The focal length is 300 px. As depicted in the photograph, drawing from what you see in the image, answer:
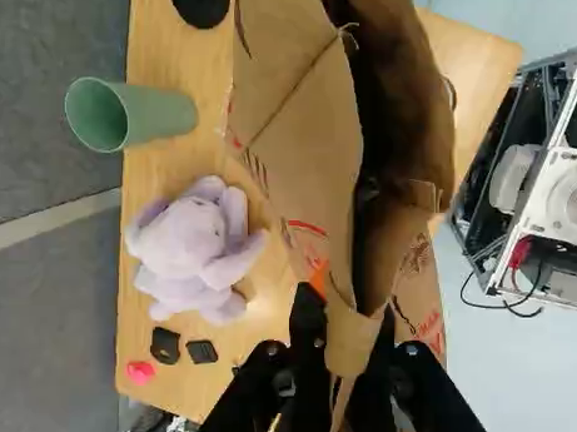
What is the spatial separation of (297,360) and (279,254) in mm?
484

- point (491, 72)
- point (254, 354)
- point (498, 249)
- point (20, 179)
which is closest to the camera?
point (254, 354)

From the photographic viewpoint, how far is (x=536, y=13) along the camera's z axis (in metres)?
0.849

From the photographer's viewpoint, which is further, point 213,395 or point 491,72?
point 213,395

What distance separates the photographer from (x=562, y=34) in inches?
33.09

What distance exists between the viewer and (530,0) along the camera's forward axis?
2.774ft

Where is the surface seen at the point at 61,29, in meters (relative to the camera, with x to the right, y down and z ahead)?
(-0.321, -0.268, 0.489)

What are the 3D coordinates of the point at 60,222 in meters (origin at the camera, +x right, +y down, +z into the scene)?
(-0.381, 0.012, 0.577)

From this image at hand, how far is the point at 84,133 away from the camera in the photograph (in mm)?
439

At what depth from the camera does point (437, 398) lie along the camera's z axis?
0.094 m

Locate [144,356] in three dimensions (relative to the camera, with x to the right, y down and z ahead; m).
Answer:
(-0.361, 0.359, 0.823)

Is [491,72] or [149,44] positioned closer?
[491,72]

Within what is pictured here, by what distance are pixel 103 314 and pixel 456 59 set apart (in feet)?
2.915

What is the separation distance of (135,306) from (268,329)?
324 millimetres

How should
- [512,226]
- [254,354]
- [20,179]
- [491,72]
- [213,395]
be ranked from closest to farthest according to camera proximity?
1. [254,354]
2. [491,72]
3. [20,179]
4. [512,226]
5. [213,395]

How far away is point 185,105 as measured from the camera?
52.2 cm

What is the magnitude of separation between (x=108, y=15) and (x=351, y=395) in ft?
2.188

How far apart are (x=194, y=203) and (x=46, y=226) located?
0.267 meters

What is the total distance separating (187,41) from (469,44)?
0.437 m

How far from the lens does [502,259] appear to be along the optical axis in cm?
59.9

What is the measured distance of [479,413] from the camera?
4.599 feet

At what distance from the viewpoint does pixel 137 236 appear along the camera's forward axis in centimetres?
47.4

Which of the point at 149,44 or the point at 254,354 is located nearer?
the point at 254,354
